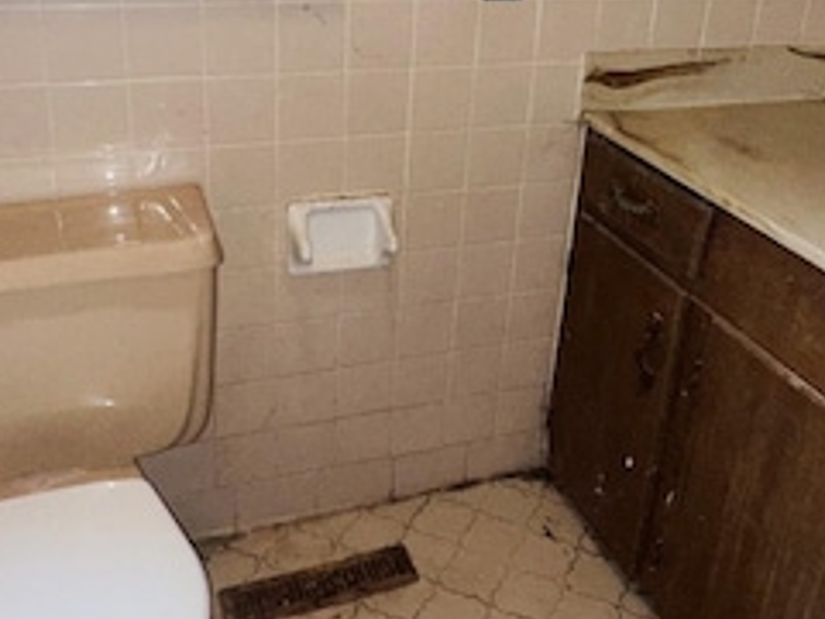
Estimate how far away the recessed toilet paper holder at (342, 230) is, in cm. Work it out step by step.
Opposite edges: (287, 235), (398, 235)
Physical span ≈ 19.9 cm
Span in pixels = 398 − 287 = 111 px
Focal length ≈ 870 px
Depth = focal length × physical span ÷ span in pixels = 870 × 19.9 ÷ 111 = 156.0 cm
